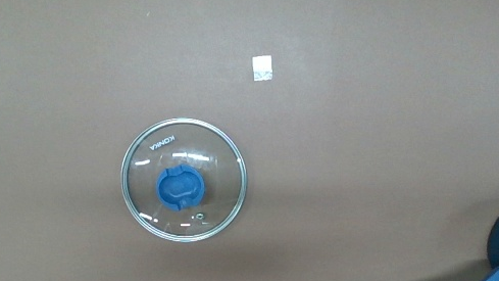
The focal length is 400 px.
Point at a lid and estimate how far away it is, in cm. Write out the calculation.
Location: (185, 195)
Edges: (120, 180), (246, 180)
Size in the image = 246 - 120 = 126 px
True size ≈ 17.2 cm
Distance from the camera = focal length × true size / size in the image = 400 × 17.2 / 126 = 54.6 cm
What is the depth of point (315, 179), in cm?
54.8
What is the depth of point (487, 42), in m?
0.514
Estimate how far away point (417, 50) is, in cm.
51.6
